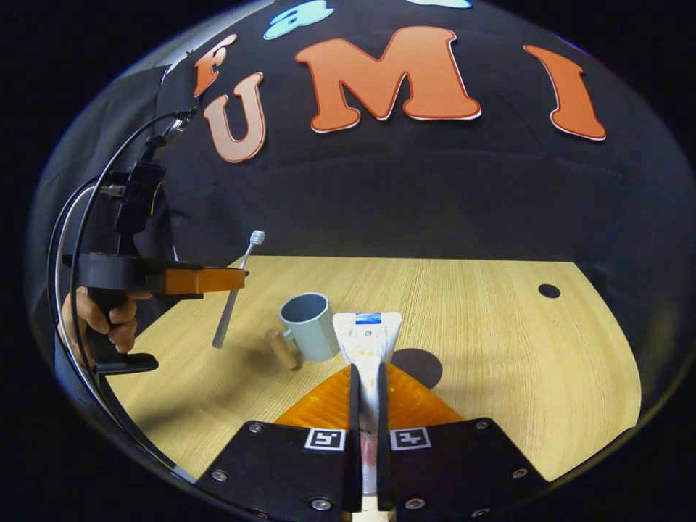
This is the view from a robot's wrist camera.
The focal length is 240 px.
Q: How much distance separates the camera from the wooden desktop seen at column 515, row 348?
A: 10.6 in
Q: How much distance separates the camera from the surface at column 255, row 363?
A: 13.6 in
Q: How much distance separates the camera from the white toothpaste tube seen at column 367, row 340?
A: 5.8 in
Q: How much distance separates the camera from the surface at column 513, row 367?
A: 9.4 in
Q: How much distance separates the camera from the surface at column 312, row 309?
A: 14.3 in
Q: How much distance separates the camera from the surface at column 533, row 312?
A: 12.7 in
